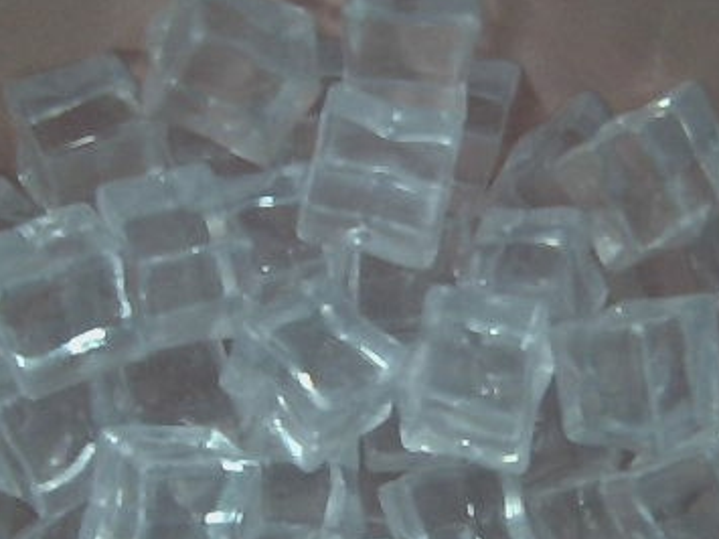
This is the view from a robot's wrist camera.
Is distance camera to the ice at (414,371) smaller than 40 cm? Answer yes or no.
yes
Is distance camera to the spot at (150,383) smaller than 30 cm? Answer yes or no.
yes
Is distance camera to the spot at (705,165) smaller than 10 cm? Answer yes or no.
no
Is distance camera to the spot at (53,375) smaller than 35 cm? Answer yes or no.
yes
